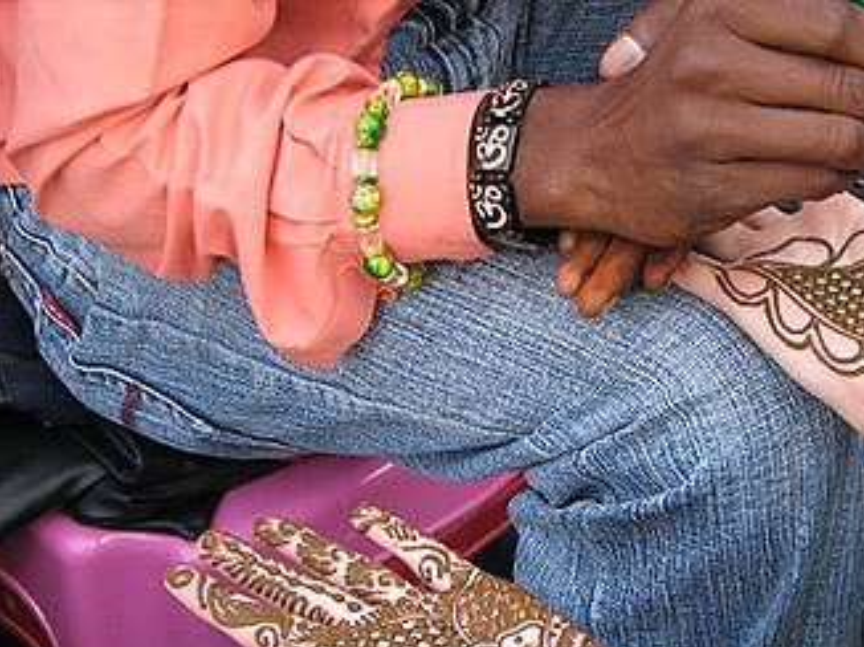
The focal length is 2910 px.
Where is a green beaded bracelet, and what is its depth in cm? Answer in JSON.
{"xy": [369, 181], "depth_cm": 99.6}
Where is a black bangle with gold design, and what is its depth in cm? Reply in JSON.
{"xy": [502, 168], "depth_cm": 99.6}
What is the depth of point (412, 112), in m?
1.005
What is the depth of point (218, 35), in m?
0.993
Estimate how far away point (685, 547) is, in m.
1.041
